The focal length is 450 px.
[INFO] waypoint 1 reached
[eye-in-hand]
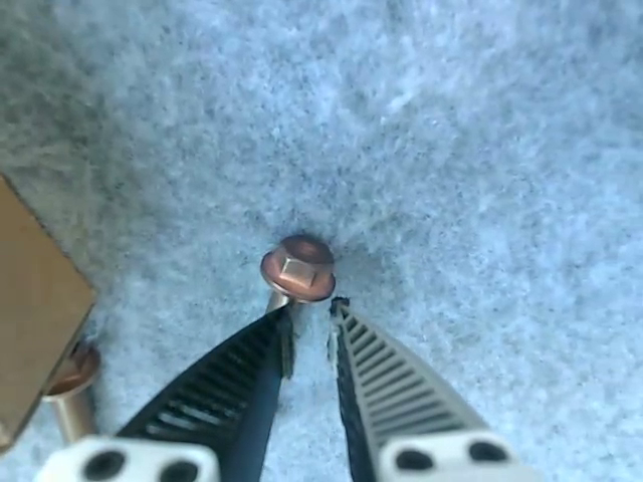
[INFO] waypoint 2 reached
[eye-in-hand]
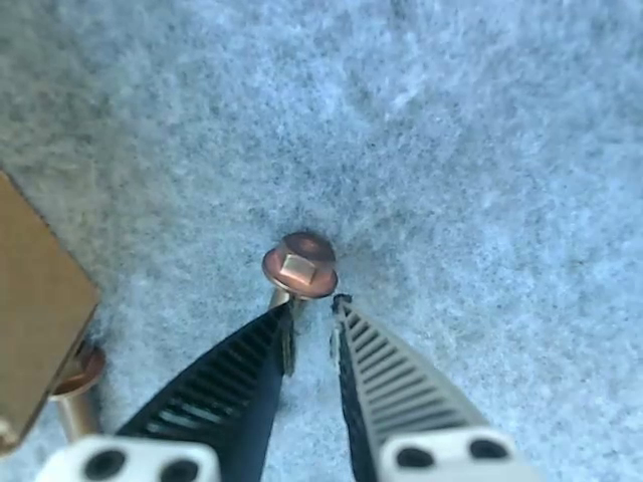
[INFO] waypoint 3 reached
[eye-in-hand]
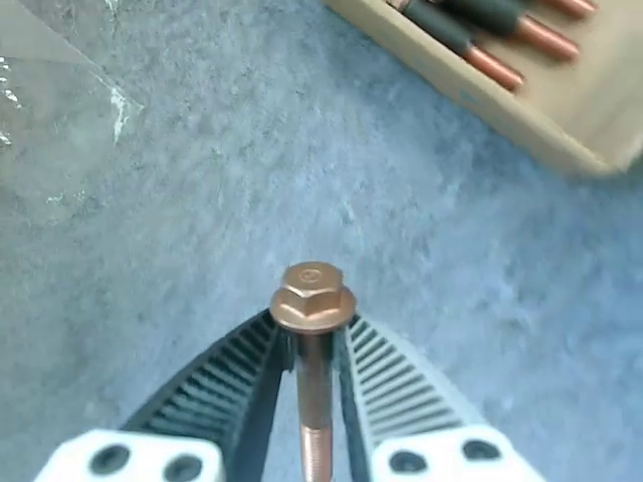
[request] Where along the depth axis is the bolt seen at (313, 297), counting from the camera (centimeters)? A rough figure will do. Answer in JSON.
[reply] {"answer_cm": 11}
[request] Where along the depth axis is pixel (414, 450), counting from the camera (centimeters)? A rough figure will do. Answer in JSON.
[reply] {"answer_cm": 7}
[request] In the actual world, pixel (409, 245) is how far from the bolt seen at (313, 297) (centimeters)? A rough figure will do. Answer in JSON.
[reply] {"answer_cm": 14}
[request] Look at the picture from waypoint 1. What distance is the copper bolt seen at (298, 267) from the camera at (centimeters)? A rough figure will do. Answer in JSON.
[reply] {"answer_cm": 12}
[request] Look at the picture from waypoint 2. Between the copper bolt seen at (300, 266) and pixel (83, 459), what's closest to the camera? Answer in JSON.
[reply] {"answer": "pixel (83, 459)"}
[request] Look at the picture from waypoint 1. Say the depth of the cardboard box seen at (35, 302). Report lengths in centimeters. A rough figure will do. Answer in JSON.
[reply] {"answer_cm": 11}
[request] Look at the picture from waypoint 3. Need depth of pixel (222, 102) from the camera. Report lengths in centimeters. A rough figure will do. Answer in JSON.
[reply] {"answer_cm": 25}
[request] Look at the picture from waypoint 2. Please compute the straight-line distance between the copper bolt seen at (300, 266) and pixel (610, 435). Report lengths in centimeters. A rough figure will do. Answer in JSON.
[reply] {"answer_cm": 15}
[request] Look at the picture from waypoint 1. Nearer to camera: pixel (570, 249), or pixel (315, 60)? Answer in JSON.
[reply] {"answer": "pixel (315, 60)"}
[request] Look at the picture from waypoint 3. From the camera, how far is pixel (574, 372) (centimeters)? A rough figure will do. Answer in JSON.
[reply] {"answer_cm": 23}
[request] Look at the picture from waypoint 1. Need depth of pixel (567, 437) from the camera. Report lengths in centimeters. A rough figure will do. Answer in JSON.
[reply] {"answer_cm": 18}
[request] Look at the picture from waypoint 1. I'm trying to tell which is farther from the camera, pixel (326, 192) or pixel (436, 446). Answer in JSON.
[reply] {"answer": "pixel (326, 192)"}
